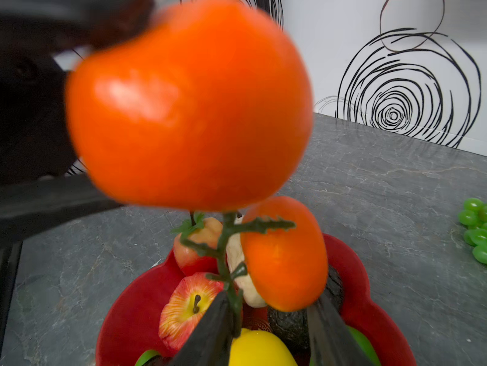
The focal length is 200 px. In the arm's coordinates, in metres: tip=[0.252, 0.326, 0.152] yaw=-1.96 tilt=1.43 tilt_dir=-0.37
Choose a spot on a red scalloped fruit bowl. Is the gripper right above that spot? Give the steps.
Red scalloped fruit bowl: at (127, 336)
Going straight down, the gripper lands at: (266, 298)
Gap right in the picture: about -0.142 m
Gap up in the picture: about 0.029 m (as if seen from straight overhead; perspective puts the point's pixel below the landing spot)
Picture right, in the arm's axes = (cos(yaw), sin(yaw)) = (cos(-1.96), sin(-1.96)) = (-0.379, -0.925)
Picture up, in the arm's axes = (-sin(yaw), cos(yaw)) = (0.925, -0.379)
Move = gap right * picture right + gap up * picture up = -0.142 * (-0.379, -0.925) + 0.029 * (0.925, -0.379) = (0.081, 0.120) m
Goal = tip + move = (0.252, 0.326) + (0.081, 0.120) = (0.333, 0.446) m
Distance to move = sqrt(0.081^2 + 0.120^2) = 0.145 m
Lined up (within 0.02 m)? 0.145 >= 0.02, so no
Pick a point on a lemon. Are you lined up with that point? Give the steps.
Lemon: at (257, 348)
Going straight down, the gripper lands at: (266, 298)
Gap right in the picture: about -0.016 m
Gap up in the picture: about 0.008 m (as if seen from straight overhead; perspective puts the point's pixel below the landing spot)
Picture right, in the arm's axes = (cos(yaw), sin(yaw)) = (cos(-1.96), sin(-1.96)) = (-0.379, -0.925)
Picture up, in the arm's axes = (-sin(yaw), cos(yaw)) = (0.925, -0.379)
Move = gap right * picture right + gap up * picture up = -0.016 * (-0.379, -0.925) + 0.008 * (0.925, -0.379) = (0.013, 0.012) m
Goal = tip + move = (0.252, 0.326) + (0.013, 0.012) = (0.265, 0.338) m
Distance to move = sqrt(0.013^2 + 0.012^2) = 0.018 m
Lined up (within 0.02 m)? 0.018 < 0.02, so yes
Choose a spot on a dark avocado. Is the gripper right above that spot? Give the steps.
Dark avocado: at (288, 324)
Going straight down, the gripper lands at: (266, 298)
Gap right in the picture: about 0.006 m
Gap up in the picture: about 0.026 m (as if seen from straight overhead; perspective puts the point's pixel below the landing spot)
Picture right, in the arm's axes = (cos(yaw), sin(yaw)) = (cos(-1.96), sin(-1.96)) = (-0.379, -0.925)
Picture up, in the arm's axes = (-sin(yaw), cos(yaw)) = (0.925, -0.379)
Move = gap right * picture right + gap up * picture up = 0.006 * (-0.379, -0.925) + 0.026 * (0.925, -0.379) = (0.022, -0.015) m
Goal = tip + move = (0.252, 0.326) + (0.022, -0.015) = (0.274, 0.311) m
Distance to move = sqrt(0.022^2 + (-0.015)^2) = 0.027 m
Lined up (within 0.02 m)? 0.027 >= 0.02, so no
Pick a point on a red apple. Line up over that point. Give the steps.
Red apple: at (194, 294)
Going straight down, the gripper lands at: (266, 298)
Gap right in the picture: about -0.071 m
Gap up in the picture: about 0.044 m
Picture right, in the arm's axes = (cos(yaw), sin(yaw)) = (cos(-1.96), sin(-1.96)) = (-0.379, -0.925)
Picture up, in the arm's axes = (-sin(yaw), cos(yaw)) = (0.925, -0.379)
Move = gap right * picture right + gap up * picture up = -0.071 * (-0.379, -0.925) + 0.044 * (0.925, -0.379) = (0.068, 0.049) m
Goal = tip + move = (0.252, 0.326) + (0.068, 0.049) = (0.320, 0.375) m
Distance to move = sqrt(0.068^2 + 0.049^2) = 0.084 m
Already lined up (within 0.02 m)? 0.084 >= 0.02, so no
